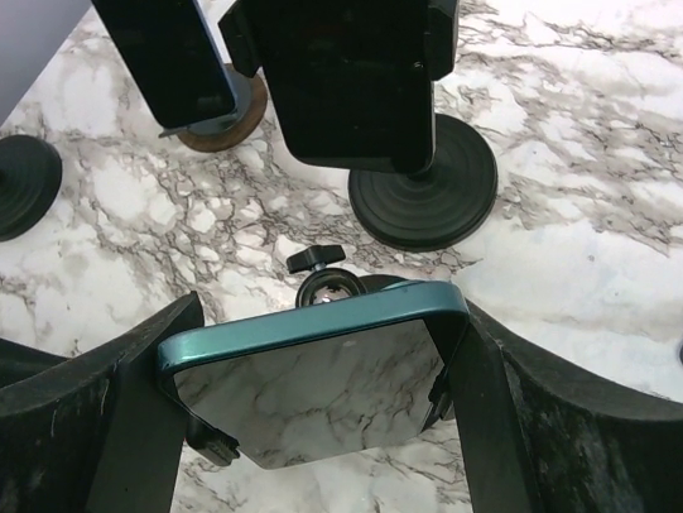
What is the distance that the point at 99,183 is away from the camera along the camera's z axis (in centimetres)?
46.4

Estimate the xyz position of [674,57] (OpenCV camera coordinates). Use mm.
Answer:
(251, -150, 364)

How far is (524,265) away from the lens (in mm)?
342

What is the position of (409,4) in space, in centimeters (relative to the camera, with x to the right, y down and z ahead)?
(2.3, -8.5, 16.3)

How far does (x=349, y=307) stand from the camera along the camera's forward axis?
103mm

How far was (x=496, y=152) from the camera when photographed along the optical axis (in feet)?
1.229

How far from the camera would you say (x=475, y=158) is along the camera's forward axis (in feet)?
1.187

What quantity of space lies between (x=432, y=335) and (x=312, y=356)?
2.7 centimetres

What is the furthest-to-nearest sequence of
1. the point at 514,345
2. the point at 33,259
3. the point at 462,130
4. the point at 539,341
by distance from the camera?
the point at 33,259 > the point at 462,130 > the point at 539,341 > the point at 514,345

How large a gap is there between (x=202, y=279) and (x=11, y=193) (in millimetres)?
225

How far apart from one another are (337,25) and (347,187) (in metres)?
0.212

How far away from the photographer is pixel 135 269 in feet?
1.385

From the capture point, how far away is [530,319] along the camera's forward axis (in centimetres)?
33.0

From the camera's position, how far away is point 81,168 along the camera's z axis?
18.76 inches

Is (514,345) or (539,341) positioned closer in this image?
(514,345)

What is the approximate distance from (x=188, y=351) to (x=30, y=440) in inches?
1.42

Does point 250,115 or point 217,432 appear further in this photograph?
point 250,115

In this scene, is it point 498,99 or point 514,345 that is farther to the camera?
point 498,99

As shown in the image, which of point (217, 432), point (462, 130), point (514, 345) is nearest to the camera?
point (514, 345)

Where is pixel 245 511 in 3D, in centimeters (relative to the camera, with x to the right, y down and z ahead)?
(-6.5, 17.1, 33.7)

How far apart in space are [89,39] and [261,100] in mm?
249

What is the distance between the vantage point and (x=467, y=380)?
0.119 meters

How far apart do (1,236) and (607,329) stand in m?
0.516
